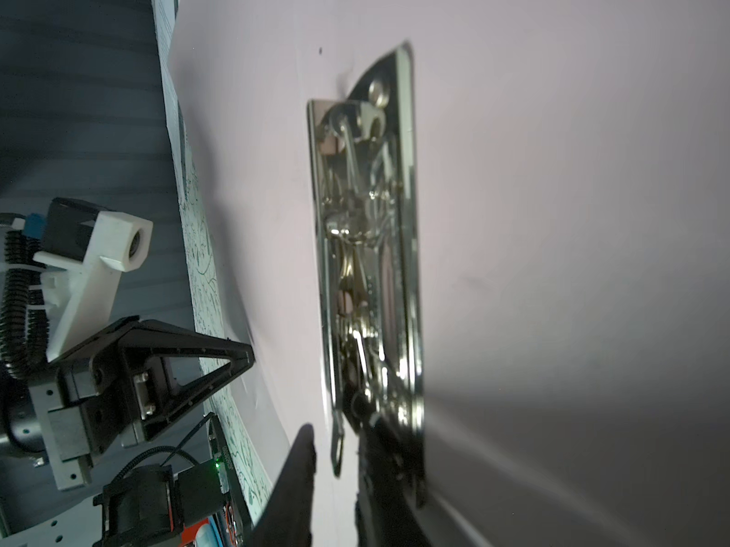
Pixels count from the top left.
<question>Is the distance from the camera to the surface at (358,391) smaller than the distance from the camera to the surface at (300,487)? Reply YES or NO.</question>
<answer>NO</answer>
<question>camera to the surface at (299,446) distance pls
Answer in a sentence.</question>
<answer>From the viewpoint of this photo, the surface at (299,446) is 80 mm away.</answer>
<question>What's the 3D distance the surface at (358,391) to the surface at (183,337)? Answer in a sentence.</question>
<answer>The actual distance between the surface at (358,391) and the surface at (183,337) is close to 156 mm.</answer>
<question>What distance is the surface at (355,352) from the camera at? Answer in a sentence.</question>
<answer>Judging by eye, the surface at (355,352) is 98 mm from the camera.</answer>
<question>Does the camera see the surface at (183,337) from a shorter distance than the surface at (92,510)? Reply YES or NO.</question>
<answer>YES</answer>
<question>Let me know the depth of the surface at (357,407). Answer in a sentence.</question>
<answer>From where the picture was taken, the surface at (357,407) is about 100 mm away.</answer>
